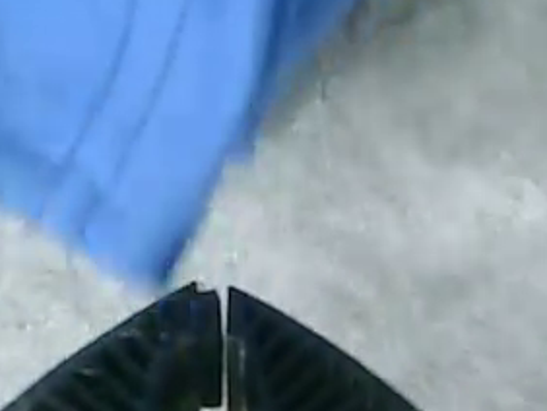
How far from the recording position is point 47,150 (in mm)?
154

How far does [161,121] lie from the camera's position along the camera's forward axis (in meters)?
0.14

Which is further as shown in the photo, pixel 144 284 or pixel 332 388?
pixel 144 284

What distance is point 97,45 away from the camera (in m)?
0.14

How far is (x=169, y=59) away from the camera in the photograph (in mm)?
135

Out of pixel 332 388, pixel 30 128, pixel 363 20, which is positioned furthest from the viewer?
pixel 30 128

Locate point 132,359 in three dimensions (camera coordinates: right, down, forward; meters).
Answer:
(-0.018, 0.020, 0.113)

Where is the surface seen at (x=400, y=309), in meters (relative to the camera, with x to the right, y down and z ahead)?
(0.024, 0.020, 0.168)

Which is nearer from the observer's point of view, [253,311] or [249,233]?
[253,311]

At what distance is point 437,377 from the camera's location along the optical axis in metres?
0.18

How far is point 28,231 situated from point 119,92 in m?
0.04

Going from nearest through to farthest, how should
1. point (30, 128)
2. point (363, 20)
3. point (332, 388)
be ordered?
point (332, 388) < point (363, 20) < point (30, 128)

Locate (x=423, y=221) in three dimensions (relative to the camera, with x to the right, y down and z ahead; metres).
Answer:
(0.026, 0.003, 0.154)

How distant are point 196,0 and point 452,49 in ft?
0.13

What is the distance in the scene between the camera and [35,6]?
0.444 ft

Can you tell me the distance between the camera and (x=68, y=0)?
134 mm

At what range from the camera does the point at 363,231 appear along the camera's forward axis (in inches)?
6.17

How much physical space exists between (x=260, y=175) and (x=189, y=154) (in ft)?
0.05

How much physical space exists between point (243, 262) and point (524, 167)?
0.05 metres

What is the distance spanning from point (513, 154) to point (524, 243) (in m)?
0.02

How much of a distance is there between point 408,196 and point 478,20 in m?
0.03

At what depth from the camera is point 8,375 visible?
0.20 m
